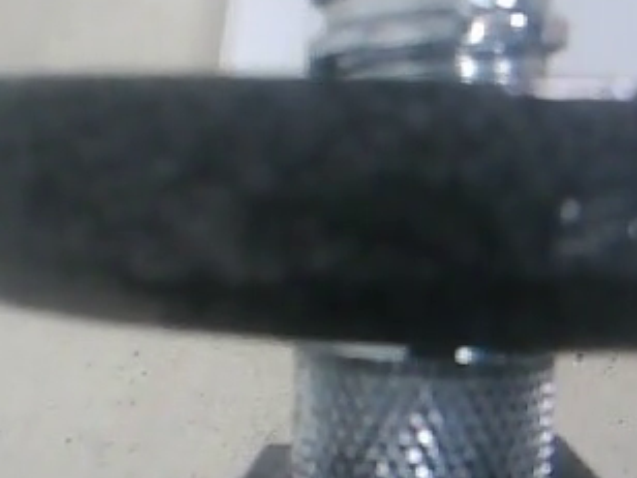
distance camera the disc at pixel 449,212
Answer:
The disc at pixel 449,212 sits about 6.5 centimeters away.
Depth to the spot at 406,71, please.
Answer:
Roughly 9.1 centimeters.
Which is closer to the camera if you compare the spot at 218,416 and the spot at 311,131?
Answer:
The closer one is the spot at 311,131.
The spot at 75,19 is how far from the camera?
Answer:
Close to 35.3 centimeters.
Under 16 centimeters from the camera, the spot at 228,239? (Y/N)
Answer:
Y
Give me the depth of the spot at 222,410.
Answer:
Approximately 25.7 centimeters.
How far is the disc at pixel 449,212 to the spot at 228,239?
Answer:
It's about 1.5 centimeters.
